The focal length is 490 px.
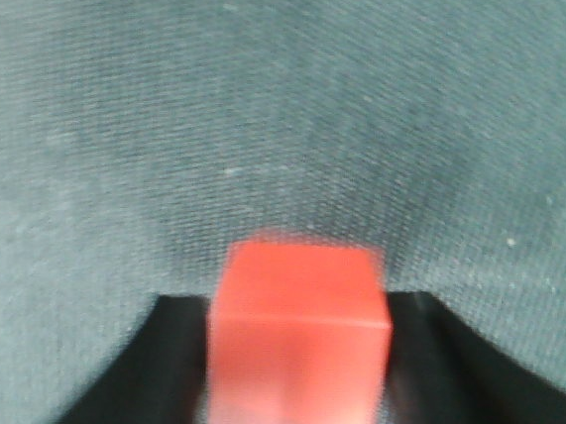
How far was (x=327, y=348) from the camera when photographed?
0.296ft

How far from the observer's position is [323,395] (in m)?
0.093

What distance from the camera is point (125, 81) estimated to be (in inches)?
4.64

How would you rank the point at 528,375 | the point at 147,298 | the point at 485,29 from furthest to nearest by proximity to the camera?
the point at 147,298, the point at 485,29, the point at 528,375

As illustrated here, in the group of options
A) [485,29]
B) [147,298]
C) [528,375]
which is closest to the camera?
[528,375]

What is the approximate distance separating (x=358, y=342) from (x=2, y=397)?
0.122 metres

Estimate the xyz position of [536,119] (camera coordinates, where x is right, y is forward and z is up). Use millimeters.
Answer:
(59, 114, 22)

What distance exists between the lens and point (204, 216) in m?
0.129

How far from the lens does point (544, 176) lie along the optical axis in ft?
0.388

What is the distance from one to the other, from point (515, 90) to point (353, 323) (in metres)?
0.066

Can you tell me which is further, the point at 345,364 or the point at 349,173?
the point at 349,173

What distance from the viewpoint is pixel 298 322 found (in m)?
0.089

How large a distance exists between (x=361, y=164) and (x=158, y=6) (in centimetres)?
6.0

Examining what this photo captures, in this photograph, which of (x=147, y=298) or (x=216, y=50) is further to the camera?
(x=147, y=298)

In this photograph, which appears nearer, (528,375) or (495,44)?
(528,375)

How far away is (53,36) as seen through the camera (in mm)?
115

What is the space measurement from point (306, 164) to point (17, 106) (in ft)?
0.239

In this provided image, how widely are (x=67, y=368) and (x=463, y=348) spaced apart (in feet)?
0.365

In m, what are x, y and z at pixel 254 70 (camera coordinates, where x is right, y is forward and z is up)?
(-0.007, 0.115, 0.033)

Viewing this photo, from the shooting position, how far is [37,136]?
0.408 feet

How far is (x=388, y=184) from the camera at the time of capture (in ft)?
0.399

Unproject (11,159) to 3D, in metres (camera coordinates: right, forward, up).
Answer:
(-0.069, 0.127, 0.014)

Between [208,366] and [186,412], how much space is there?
0.017 metres
